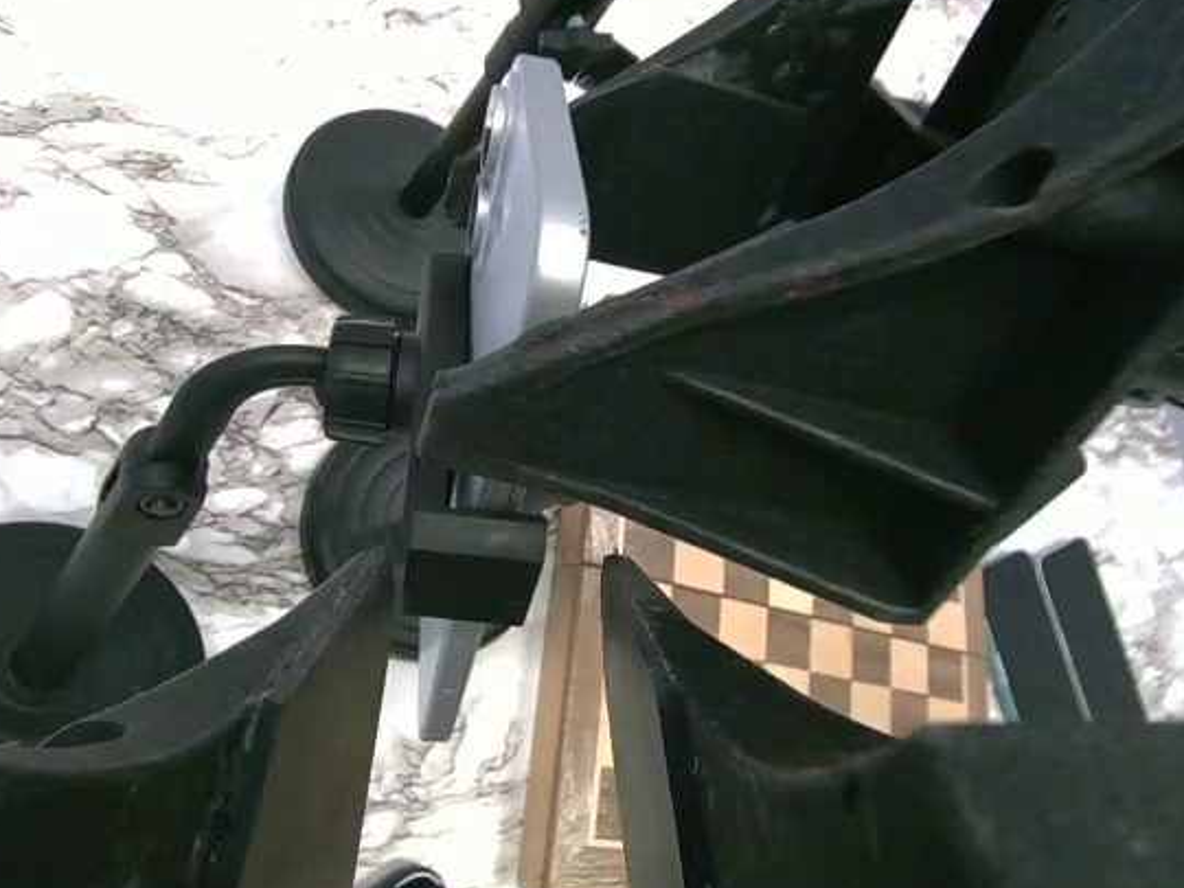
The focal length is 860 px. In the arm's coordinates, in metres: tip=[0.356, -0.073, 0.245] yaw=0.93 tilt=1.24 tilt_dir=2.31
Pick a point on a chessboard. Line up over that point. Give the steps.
Chessboard: pixel (900, 678)
Where the gripper would land: (495, 577)
Offset right in the picture ≈ 0.348 m
Offset up in the picture ≈ 0.008 m (measured parallel to the ground, though from here the point appears below the landing spot)
Picture right, in the arm's axes = (cos(yaw), sin(yaw)) = (cos(0.93), sin(0.93)) = (0.598, 0.802)
Picture up, in the arm's axes = (-sin(yaw), cos(yaw)) = (-0.802, 0.598)
Move = offset right · picture right + offset up · picture up = 0.348 · (0.598, 0.802) + 0.008 · (-0.802, 0.598) = (0.202, 0.284) m
Goal = tip + move = (0.356, -0.073) + (0.202, 0.284) = (0.558, 0.211) m
Length of the move = √(0.202² + 0.284²) = 0.349 m
Already lined up (within 0.02 m)? 0.349 ≥ 0.02, so no
